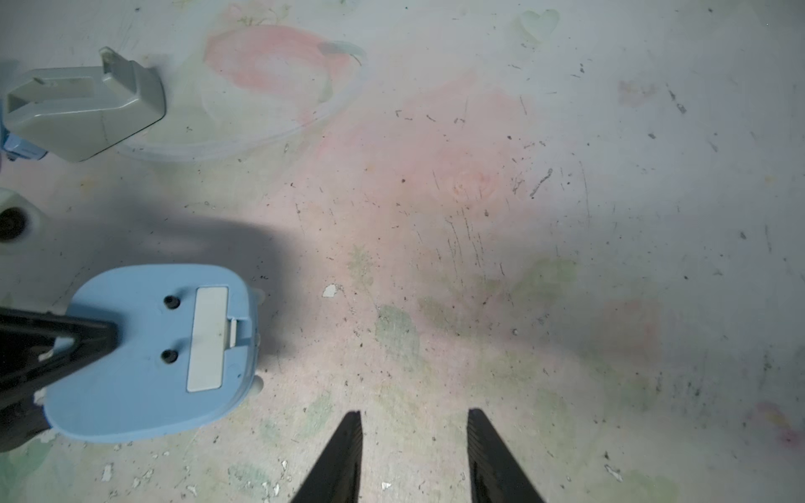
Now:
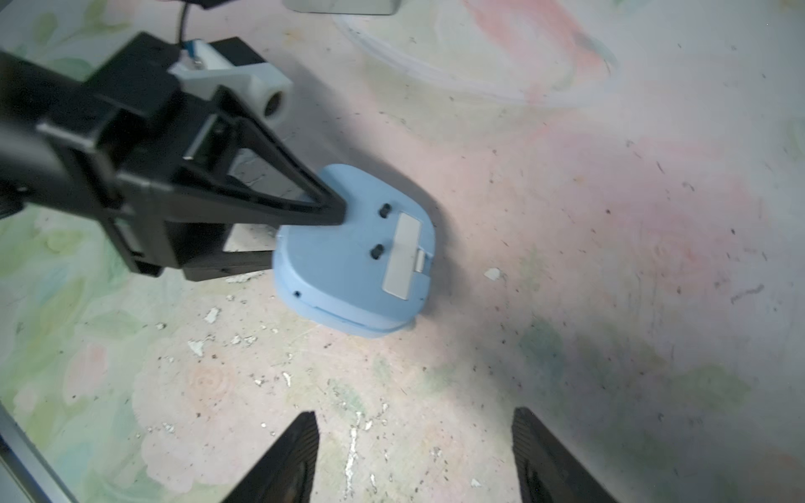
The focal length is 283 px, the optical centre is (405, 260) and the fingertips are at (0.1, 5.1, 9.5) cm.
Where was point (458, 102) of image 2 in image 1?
[245, 160]
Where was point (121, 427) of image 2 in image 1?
out of view
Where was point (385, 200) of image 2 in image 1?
[168, 292]
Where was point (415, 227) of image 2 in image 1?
[220, 297]
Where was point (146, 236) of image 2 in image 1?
out of view
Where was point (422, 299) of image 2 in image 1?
[240, 375]
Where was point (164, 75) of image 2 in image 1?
out of view
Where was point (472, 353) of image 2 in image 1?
[340, 371]
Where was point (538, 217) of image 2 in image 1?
[348, 219]
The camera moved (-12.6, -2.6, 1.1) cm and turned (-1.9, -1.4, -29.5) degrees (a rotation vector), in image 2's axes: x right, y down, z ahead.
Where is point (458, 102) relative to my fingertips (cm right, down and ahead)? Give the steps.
Same point in image 1: (245, 160)
Lens distortion: small
Corrected for the turn = (245, 160) rotated by (1.9, 1.4, 29.5) degrees = (323, 86)
Parallax in x = 323 - 458 = -135 px
Pixels from centre = 323 - 405 = -82 px
Depth = (focal length × move right - pixels from centre × move ahead) / parallax = (283 × (-12.6) - (-82) × 1.1) / (-135) = (-3565.8 - (-90.2)) / (-135) = -3475.6 / (-135) = 25.7 cm
Right of the camera ≈ 4.8 cm
Down from the camera ≈ -13.4 cm
Offset = (right, down, depth) - fingertips = (4.8, -13.4, 25.7) - (0.1, 5.1, 9.5) = (4.7, -18.5, 16.2) cm
If I closed now, would that point be between the fingertips? no
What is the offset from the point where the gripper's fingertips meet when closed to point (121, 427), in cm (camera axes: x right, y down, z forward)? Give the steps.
Same point in image 1: out of view, so can't triangulate
Depth by eye ≈ 20.9 cm
Right of the camera ≈ -21.1 cm
Down from the camera ≈ 11.5 cm
Offset = (right, down, depth) - fingertips = (-21.1, 11.5, 20.9) - (0.1, 5.1, 9.5) = (-21.2, 6.4, 11.4) cm
If I closed now, would that point be between the fingertips? no
